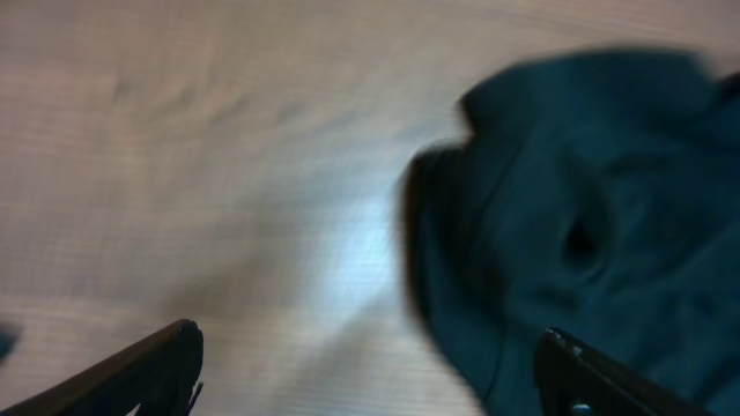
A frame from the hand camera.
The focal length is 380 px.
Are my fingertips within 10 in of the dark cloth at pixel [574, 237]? Yes
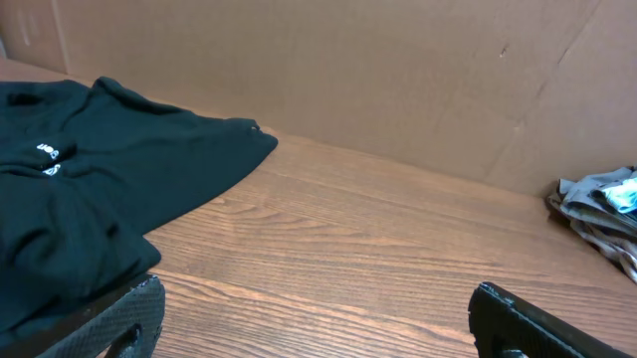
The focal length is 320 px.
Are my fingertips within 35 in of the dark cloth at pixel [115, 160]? Yes
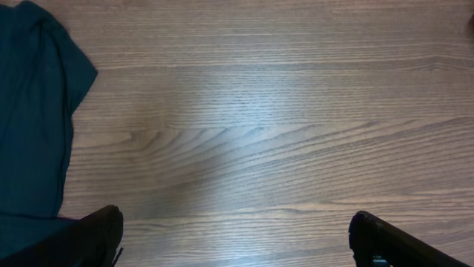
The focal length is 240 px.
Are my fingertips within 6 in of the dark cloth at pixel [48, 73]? No
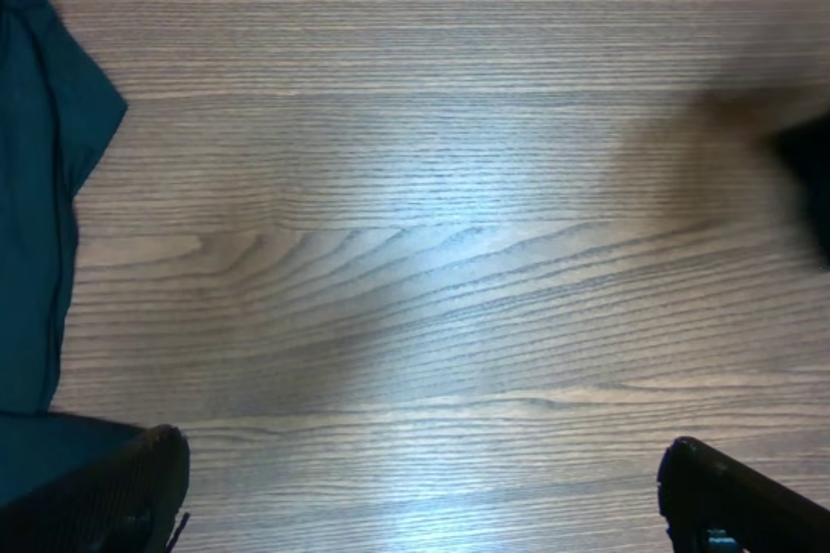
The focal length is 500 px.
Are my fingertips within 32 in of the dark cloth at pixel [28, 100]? Yes
